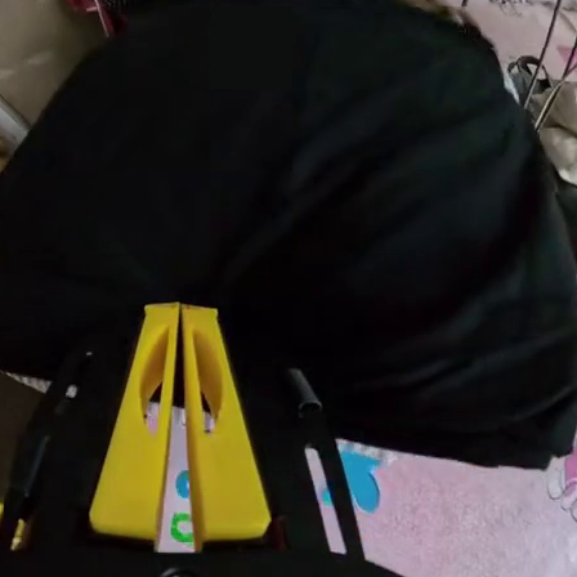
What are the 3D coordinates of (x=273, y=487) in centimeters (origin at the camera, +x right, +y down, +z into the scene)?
(-0.1, 3.9, 6.5)

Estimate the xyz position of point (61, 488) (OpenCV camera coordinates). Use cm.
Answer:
(-4.0, 3.8, 5.1)

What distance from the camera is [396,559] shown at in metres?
0.409

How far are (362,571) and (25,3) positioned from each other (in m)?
1.460

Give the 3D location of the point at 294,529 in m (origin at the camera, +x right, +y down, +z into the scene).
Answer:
(0.004, 0.044, 0.058)

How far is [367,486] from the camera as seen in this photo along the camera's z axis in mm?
444

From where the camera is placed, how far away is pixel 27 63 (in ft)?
3.104

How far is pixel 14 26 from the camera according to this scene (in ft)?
2.625

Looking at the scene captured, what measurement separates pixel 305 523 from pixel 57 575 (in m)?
0.044

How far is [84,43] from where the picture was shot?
3.106 feet

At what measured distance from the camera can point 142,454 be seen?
6.4cm

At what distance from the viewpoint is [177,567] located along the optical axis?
0.138ft

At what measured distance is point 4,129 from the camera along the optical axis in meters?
1.113

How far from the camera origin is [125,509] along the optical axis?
0.172 ft
